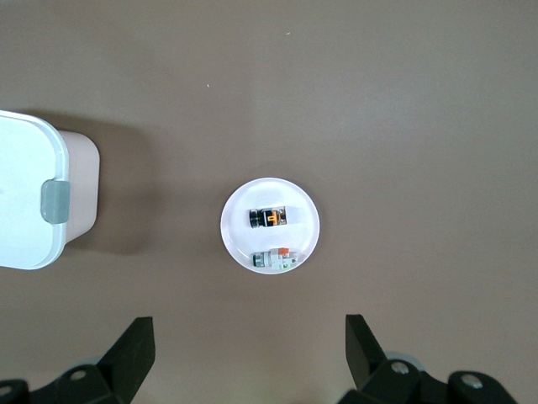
- Quick check: width of the white plate? (in cm)
= 18.4
